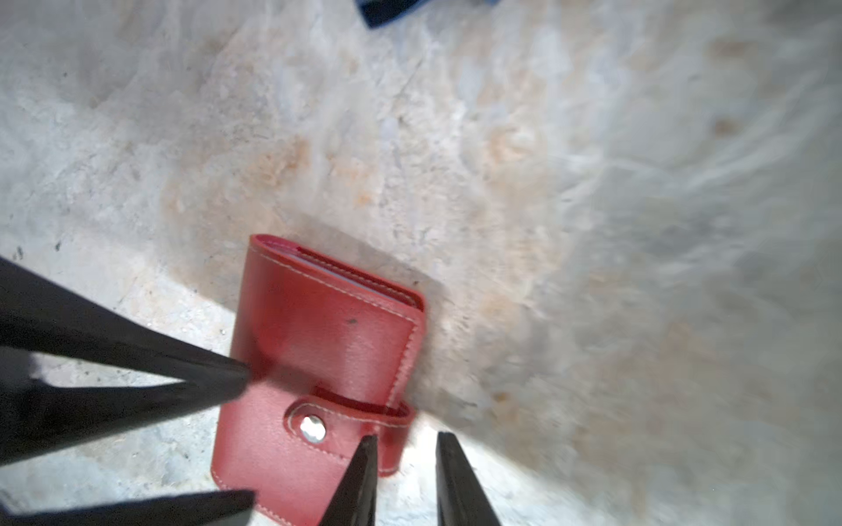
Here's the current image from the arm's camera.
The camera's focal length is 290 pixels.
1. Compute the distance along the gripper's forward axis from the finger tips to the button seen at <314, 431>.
Only counting the approach direction, the button seen at <314, 431> is forward of the fingertip plane by 0.013 m.
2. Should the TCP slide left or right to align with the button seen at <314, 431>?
To reach the button seen at <314, 431>, the hand has to go left.
